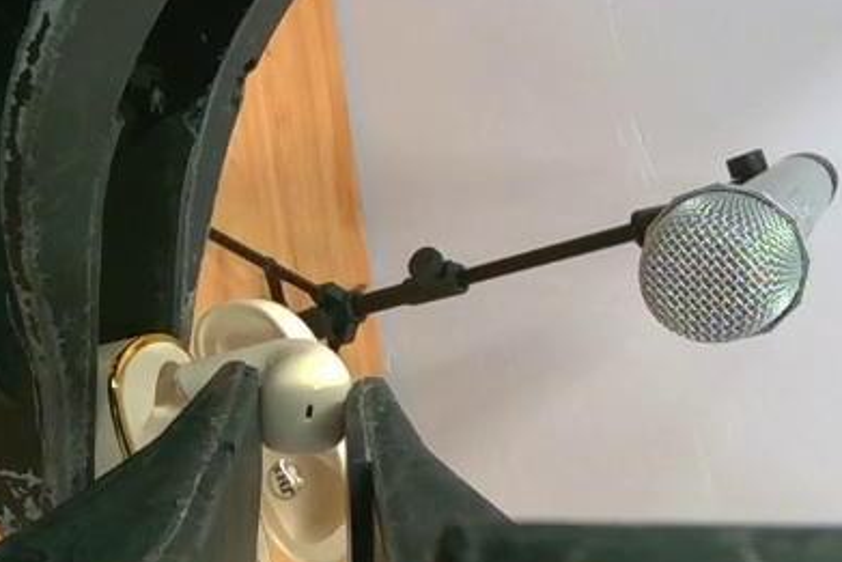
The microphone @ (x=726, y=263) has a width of 55 mm.
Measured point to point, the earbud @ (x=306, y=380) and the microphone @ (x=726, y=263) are 171 mm apart.
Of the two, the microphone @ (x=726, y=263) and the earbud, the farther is the microphone.
